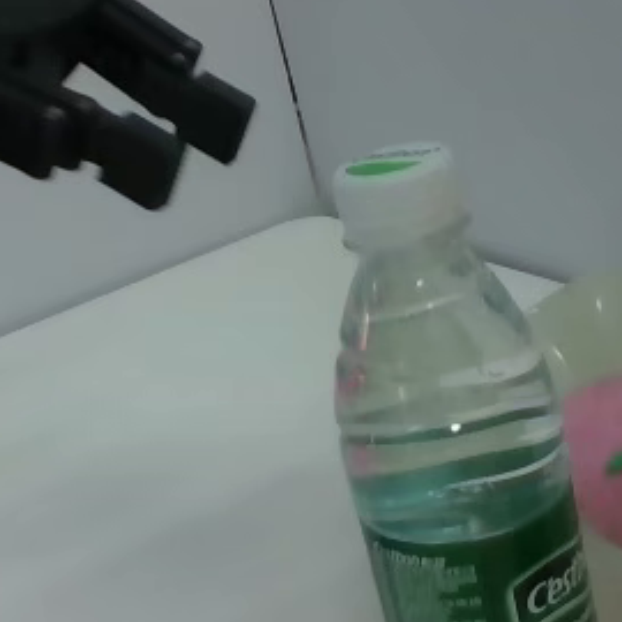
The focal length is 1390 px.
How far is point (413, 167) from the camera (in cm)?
34.4
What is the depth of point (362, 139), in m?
0.865
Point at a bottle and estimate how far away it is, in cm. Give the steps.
Position in the image: (445, 395)
Opposite edges: (352, 482), (563, 446)
Apparent size = √((563 − 352)² + (482 − 446)²) = 214 px
Physical size ≈ 5.6 cm
Depth = focal length × physical size / apparent size = 1390 × 5.6 / 214 = 36.4 cm
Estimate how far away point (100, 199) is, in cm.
89.0
